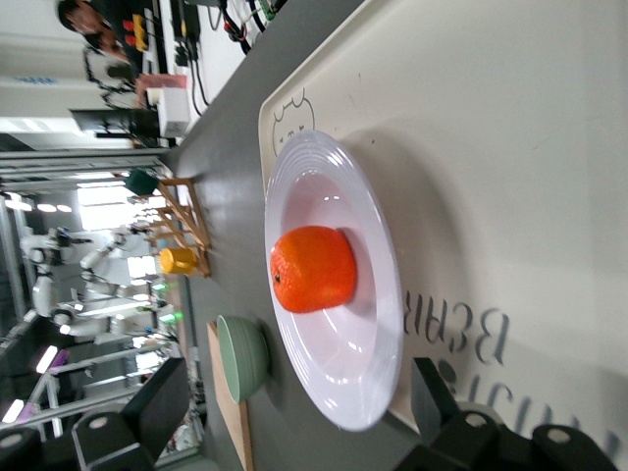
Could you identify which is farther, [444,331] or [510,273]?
[444,331]

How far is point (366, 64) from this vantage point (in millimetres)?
259

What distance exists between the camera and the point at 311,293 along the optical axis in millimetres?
277

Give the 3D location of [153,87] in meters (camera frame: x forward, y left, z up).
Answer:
(1.047, 0.454, 0.414)

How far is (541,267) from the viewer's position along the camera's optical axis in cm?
16.2

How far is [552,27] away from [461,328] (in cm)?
14.6

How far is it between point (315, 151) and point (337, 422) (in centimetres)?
19.9

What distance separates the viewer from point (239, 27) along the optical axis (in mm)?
487

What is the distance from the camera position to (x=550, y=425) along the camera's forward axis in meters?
0.10

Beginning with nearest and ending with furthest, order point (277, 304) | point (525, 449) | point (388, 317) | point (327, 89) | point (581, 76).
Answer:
point (525, 449)
point (581, 76)
point (388, 317)
point (327, 89)
point (277, 304)

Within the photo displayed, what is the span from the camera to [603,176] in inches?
5.37

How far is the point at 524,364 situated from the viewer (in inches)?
6.84

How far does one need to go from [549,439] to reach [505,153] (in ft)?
0.40

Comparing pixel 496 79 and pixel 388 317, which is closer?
pixel 496 79

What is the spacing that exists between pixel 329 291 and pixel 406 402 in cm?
9.3

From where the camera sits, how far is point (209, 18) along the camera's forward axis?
0.70 meters

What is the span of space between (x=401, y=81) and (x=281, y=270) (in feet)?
0.49

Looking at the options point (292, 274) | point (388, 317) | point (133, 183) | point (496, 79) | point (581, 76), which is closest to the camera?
point (581, 76)

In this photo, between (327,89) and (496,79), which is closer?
(496,79)

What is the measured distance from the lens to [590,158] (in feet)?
0.46

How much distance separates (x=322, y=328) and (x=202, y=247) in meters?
0.71

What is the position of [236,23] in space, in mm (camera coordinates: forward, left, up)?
(494, 105, 280)

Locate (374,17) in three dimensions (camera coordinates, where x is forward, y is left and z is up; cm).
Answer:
(24.4, -3.7, 14.2)
